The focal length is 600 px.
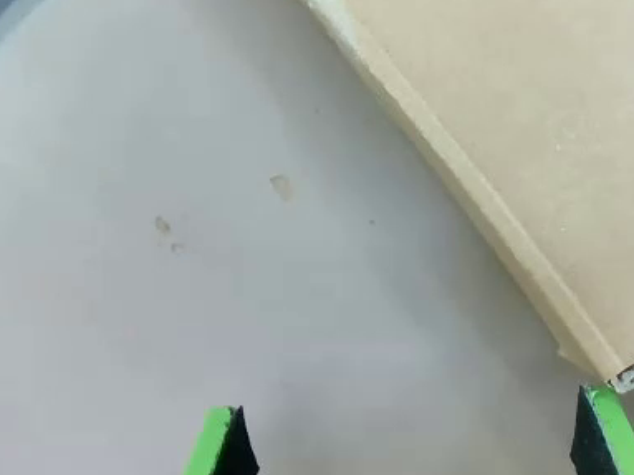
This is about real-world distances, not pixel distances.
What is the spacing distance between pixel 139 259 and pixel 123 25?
0.405 feet

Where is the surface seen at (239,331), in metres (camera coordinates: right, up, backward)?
(-0.034, -0.040, -0.254)

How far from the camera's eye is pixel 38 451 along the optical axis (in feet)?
0.91

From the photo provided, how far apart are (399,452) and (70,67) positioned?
0.25 m

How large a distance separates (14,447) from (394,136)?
25.4 centimetres

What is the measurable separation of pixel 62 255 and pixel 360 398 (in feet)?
0.54

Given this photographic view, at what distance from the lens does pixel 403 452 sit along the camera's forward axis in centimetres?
23.0

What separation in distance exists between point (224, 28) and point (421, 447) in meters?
0.21

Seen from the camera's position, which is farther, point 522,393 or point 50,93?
point 50,93

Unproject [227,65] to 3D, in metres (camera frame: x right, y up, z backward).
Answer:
(-0.043, 0.080, -0.270)

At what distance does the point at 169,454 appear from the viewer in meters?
0.26

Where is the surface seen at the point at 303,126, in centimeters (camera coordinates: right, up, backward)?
(-0.6, 4.8, -25.6)

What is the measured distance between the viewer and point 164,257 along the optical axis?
0.27 meters

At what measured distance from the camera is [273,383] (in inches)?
9.74

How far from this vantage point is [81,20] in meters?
0.30

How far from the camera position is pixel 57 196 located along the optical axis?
0.29 meters

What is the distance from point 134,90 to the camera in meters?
0.28

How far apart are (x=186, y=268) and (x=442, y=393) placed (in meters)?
0.12

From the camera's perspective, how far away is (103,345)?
0.27 m
